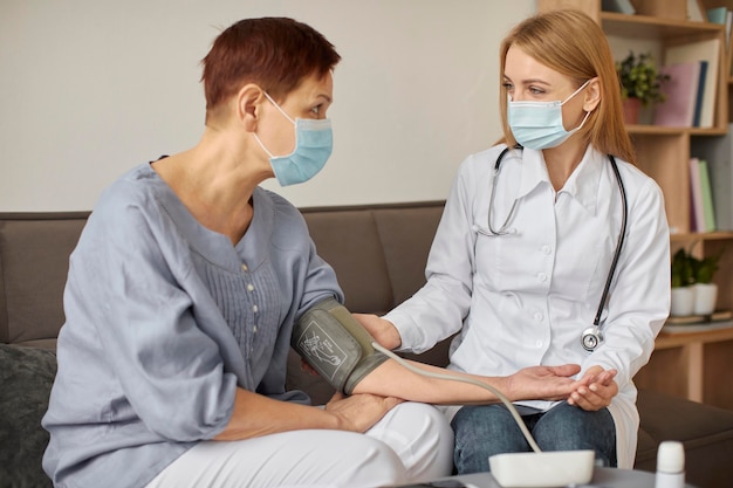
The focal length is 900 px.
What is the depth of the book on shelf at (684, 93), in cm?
329.3
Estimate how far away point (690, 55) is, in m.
3.270
